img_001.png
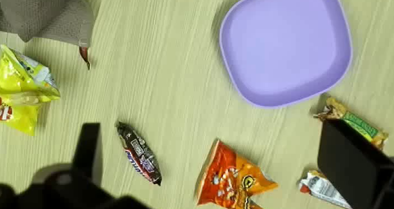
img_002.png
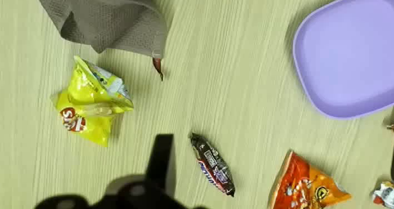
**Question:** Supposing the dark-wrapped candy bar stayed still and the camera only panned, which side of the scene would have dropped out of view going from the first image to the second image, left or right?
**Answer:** right

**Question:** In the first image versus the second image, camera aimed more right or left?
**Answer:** right

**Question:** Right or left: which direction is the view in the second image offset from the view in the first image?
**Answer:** left

